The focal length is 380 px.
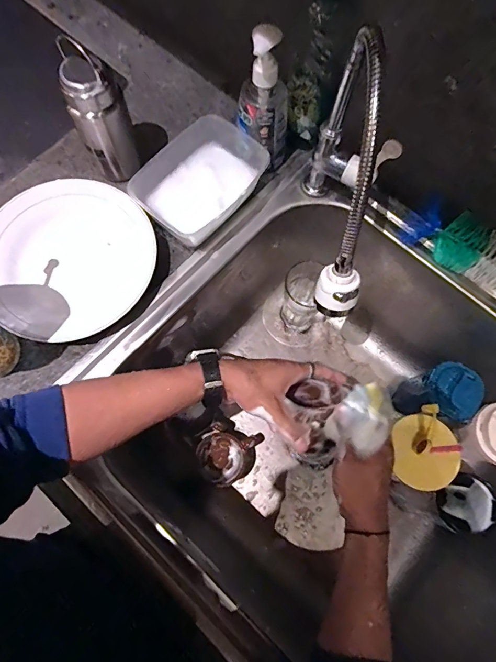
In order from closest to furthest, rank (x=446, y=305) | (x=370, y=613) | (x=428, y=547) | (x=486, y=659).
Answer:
1. (x=370, y=613)
2. (x=486, y=659)
3. (x=428, y=547)
4. (x=446, y=305)

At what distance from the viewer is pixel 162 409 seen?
413mm

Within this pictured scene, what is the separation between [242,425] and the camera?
72.7 cm

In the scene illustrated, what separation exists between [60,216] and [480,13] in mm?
521

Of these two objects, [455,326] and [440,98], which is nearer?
[440,98]

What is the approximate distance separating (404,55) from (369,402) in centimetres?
38.7

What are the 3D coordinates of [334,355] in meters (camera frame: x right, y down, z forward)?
(0.173, 0.050, 0.772)

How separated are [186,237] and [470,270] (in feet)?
1.273

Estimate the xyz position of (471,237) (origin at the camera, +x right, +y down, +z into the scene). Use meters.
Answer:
(0.295, -0.124, 0.507)

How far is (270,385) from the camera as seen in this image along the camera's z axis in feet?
1.432

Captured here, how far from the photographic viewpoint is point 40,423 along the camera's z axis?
34.8cm

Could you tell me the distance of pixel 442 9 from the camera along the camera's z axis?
0.376m

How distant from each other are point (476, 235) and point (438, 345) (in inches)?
10.48

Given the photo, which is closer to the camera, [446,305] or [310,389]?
[310,389]

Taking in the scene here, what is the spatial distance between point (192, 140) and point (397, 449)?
1.686 ft

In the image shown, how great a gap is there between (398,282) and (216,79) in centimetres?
47.0

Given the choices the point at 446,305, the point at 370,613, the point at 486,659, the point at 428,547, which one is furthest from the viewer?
the point at 446,305

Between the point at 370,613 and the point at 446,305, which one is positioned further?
the point at 446,305

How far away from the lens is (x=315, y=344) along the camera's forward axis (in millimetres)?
780

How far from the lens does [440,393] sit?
0.569 m

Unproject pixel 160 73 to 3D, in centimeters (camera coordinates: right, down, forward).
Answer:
(-14.5, -42.6, 63.5)

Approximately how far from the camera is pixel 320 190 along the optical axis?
56.3cm

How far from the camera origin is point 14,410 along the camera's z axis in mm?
348
